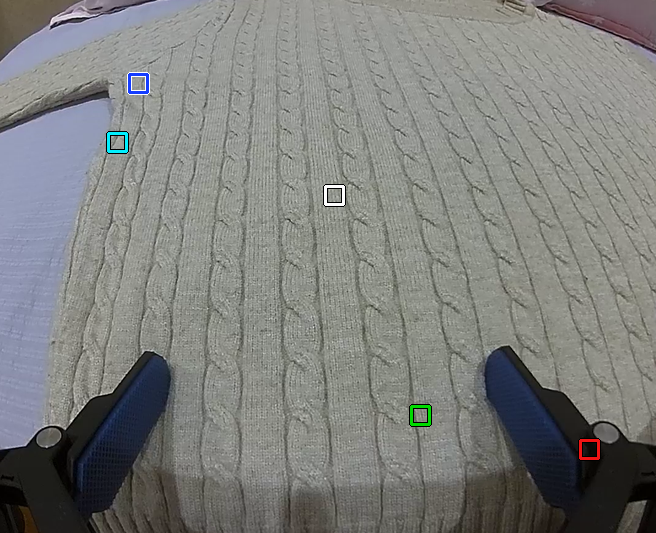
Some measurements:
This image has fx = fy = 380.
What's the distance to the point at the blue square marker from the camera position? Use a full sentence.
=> The scene depth at the point at the blue square marker is 210 millimetres.
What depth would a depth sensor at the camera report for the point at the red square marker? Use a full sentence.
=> The range from the camera to the point at the red square marker is 60 millimetres.
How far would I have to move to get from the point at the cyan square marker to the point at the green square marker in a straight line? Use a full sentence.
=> From the point at the cyan square marker to the point at the green square marker it is 195 millimetres.
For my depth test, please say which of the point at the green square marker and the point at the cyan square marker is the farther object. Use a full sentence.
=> Of the point at the green square marker and the point at the cyan square marker, the more distant from the viewpoint is the point at the cyan square marker.
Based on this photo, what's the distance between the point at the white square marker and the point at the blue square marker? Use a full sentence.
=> The point at the white square marker and the point at the blue square marker sit about 166 millimetres from each other.
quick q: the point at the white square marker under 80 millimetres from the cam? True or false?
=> False.
